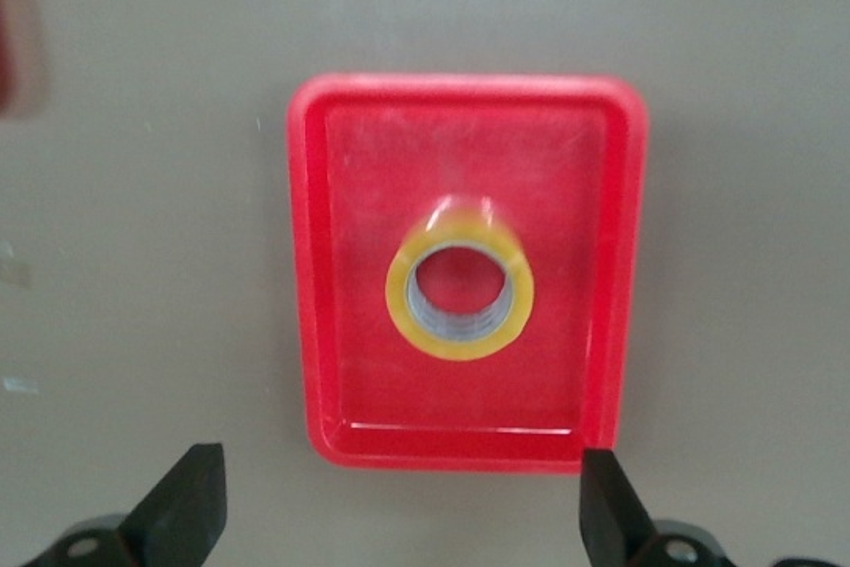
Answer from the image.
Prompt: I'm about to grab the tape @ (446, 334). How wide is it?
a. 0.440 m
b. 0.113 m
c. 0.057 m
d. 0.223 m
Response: b. 0.113 m

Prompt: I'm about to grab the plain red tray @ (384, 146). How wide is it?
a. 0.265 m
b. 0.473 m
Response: a. 0.265 m

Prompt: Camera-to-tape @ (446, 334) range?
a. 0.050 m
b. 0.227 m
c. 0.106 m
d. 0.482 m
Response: d. 0.482 m

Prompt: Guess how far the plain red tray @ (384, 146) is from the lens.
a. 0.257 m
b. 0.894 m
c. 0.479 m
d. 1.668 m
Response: c. 0.479 m

